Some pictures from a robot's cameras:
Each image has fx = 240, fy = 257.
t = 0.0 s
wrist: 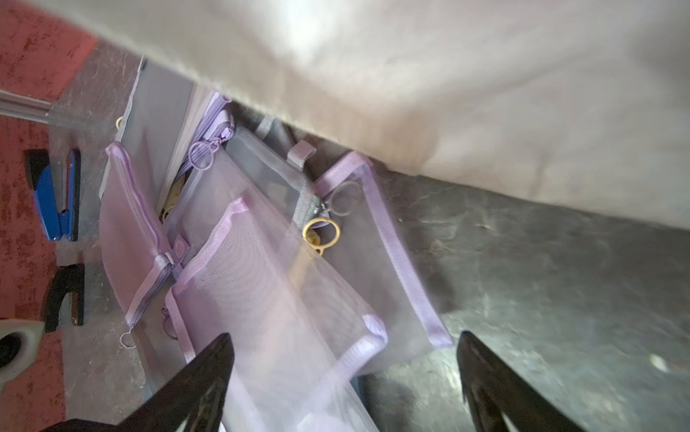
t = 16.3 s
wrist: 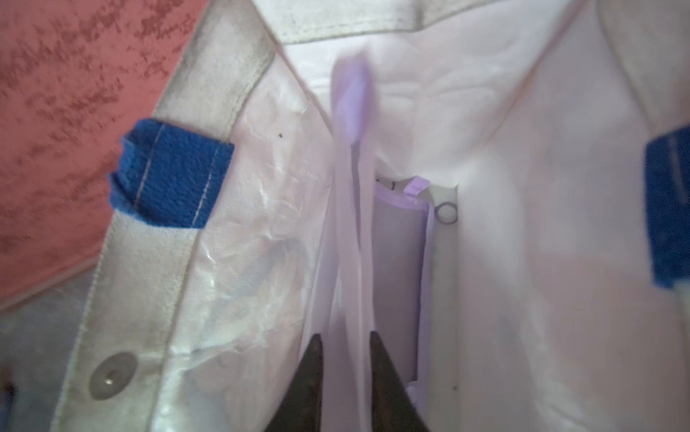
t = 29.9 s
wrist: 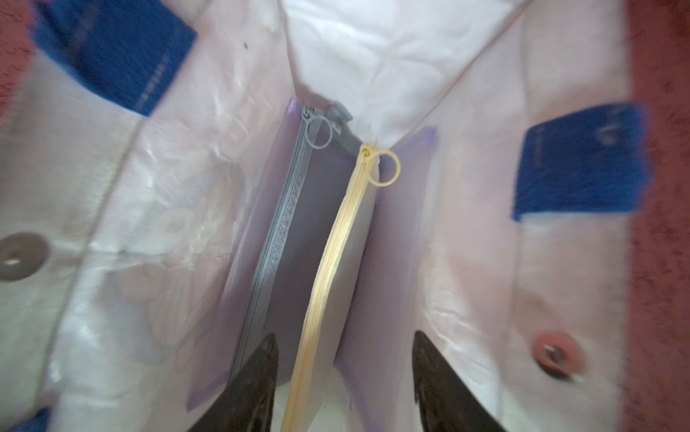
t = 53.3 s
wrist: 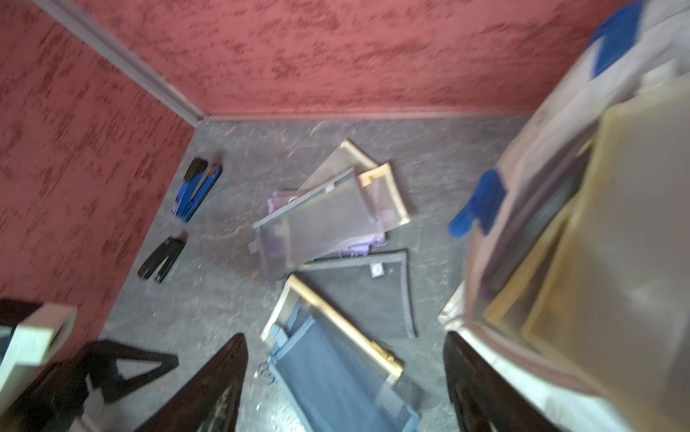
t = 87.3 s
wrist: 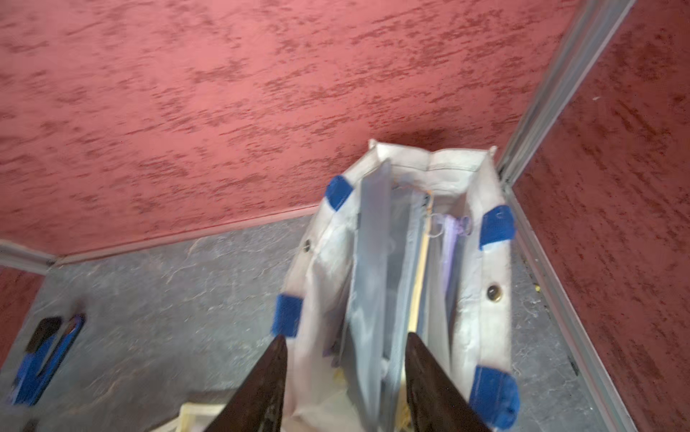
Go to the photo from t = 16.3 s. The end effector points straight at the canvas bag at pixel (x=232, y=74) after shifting 1.9 inches left and 3.6 inches up.
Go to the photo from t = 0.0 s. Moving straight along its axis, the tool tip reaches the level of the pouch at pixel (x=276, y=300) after 2.5 inches.
